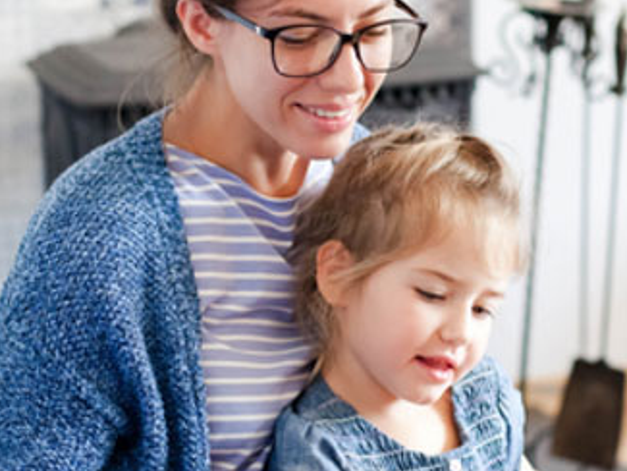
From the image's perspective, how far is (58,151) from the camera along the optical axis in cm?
287

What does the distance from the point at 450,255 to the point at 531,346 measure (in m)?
1.88

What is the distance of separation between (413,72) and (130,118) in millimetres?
436

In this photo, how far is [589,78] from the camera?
10.3 feet

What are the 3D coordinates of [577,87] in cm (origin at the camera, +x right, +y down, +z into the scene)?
(46, -26, 321)

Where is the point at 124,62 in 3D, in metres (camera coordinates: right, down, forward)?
(-0.28, -0.25, 2.74)

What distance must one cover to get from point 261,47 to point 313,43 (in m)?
0.04

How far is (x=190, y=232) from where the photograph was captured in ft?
4.90

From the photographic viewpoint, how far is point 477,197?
1.53m

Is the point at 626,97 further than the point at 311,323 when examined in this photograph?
Yes

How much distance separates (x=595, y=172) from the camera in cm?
328

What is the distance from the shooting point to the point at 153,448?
143cm

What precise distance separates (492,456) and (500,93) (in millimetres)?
1637

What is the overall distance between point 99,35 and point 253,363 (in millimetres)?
1576

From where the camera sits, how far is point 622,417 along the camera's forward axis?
302 cm

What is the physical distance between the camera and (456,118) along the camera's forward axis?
9.42 ft

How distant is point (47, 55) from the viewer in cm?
291

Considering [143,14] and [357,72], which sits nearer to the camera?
[357,72]

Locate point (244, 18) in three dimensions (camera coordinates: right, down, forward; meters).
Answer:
(-0.05, -0.17, 1.46)

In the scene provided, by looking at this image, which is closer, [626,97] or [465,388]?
[465,388]

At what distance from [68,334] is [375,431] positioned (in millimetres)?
288
